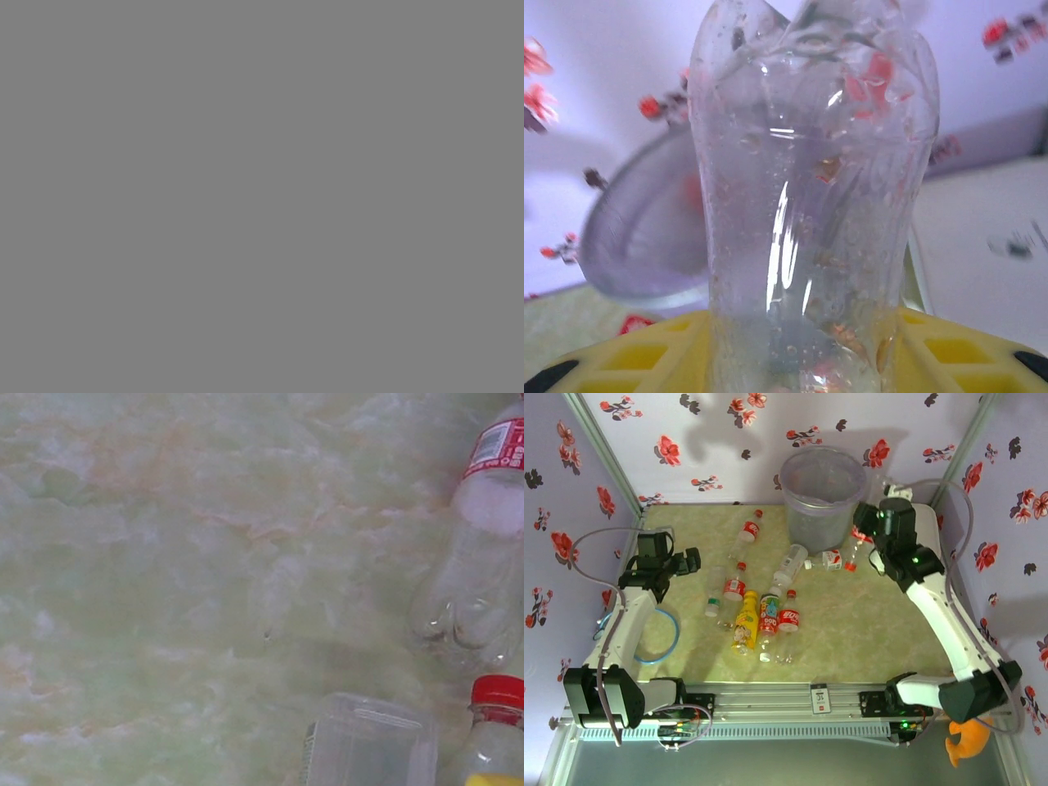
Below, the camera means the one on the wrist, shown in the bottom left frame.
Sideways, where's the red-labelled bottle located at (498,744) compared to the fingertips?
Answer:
Right by 14.9 centimeters
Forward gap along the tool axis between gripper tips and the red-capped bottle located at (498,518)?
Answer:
About 22.5 centimeters
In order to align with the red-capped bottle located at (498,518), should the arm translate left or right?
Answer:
Right
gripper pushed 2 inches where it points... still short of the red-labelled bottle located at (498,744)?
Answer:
Yes
